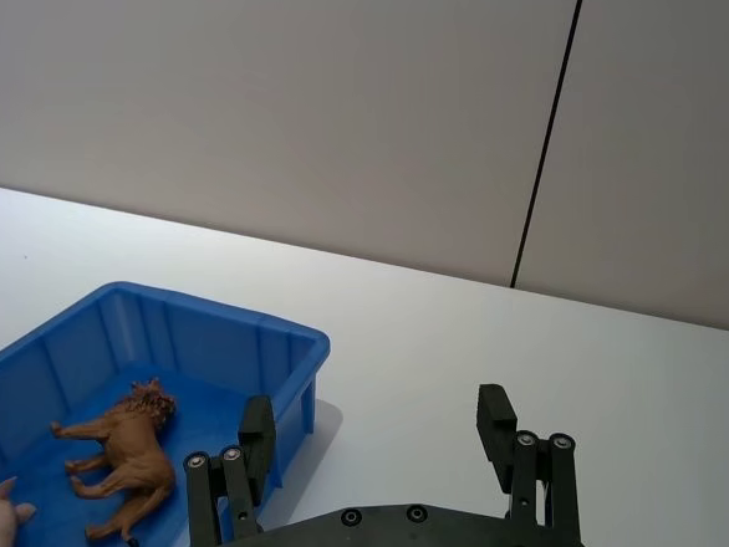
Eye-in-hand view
> Taking pixel 212,335 as the closer one, how much farther is pixel 606,343?
9.6cm
> Between pixel 212,335 and pixel 679,142, what's the distance?
41.1cm
> How far apart are pixel 42,49 and pixel 623,164 in real space, point to point?
63.2cm
> Which is the closer of the two, pixel 168,527 or pixel 679,142?
pixel 168,527
> depth from camera for pixel 623,164
43.6cm
> How far does pixel 42,49 lie from the point of view of this shot?
55.8cm
> What distance is pixel 88,24 from the camera at?
53.0cm
> If you stretched a string from pixel 606,343 straight to pixel 168,527, how long would it be?
37.7cm
